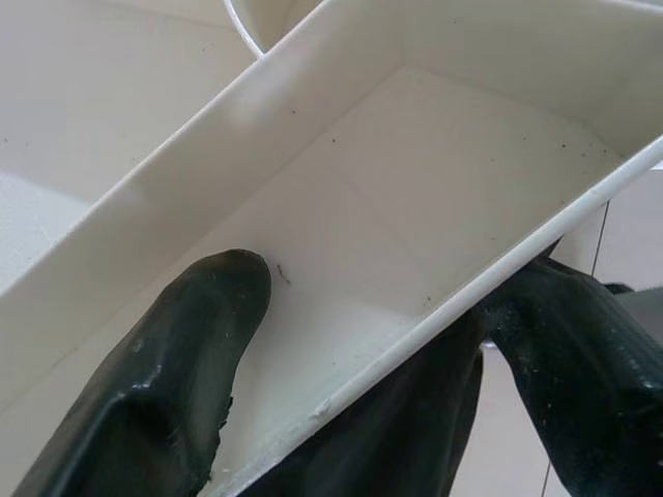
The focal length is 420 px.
Depth of pixel (284,397) from the viewer in cm? Format: JSON Answer: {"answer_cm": 10.5}
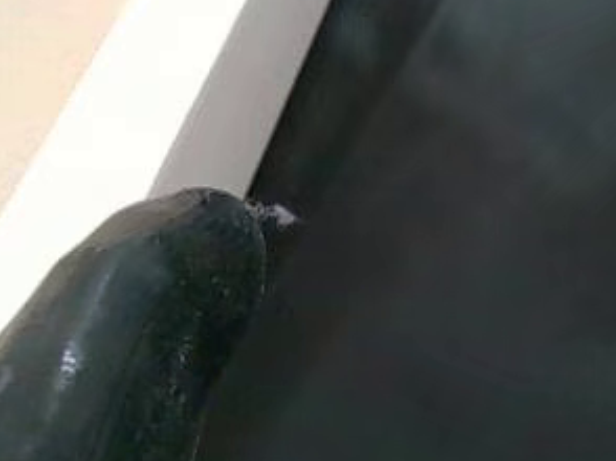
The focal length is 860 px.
Depth of pixel (397,95) from the viewer in cm? Format: JSON Answer: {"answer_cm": 20.6}
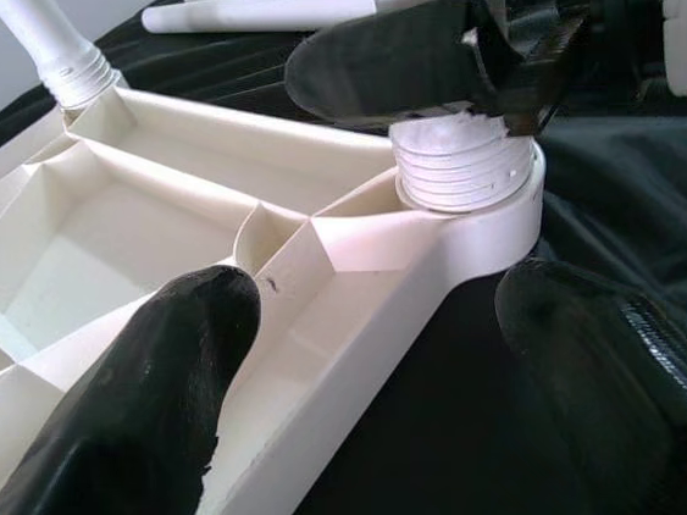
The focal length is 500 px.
Depth of pixel (345,315) from the viewer in cm? Format: JSON Answer: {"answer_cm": 21.3}
